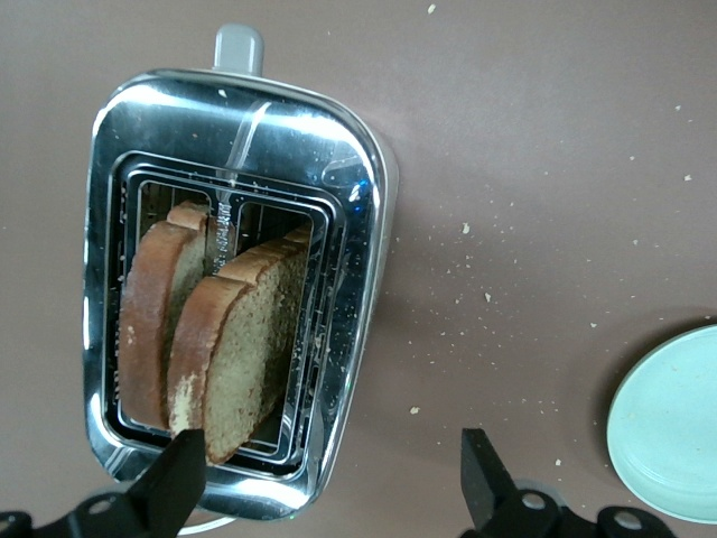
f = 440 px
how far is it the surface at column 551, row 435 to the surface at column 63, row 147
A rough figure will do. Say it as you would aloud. Twenty-one inches
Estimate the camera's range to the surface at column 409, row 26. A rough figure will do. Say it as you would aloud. Thirteen inches
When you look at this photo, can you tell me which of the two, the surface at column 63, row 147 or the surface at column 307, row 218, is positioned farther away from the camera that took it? The surface at column 63, row 147
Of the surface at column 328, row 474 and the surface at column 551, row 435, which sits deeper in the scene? The surface at column 551, row 435
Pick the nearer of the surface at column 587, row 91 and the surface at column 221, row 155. The surface at column 221, row 155
